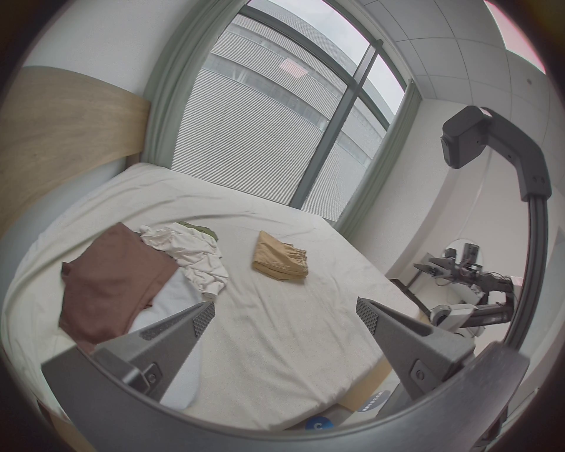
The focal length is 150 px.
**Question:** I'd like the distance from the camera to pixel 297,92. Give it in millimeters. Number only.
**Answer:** 1165

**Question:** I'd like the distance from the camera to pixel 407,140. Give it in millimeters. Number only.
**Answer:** 1642

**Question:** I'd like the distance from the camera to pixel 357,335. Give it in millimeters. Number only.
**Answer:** 453

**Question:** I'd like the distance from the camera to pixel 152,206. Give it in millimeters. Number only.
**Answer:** 547

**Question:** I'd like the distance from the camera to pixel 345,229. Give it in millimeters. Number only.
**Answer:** 2071

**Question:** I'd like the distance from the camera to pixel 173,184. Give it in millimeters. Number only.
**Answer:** 823

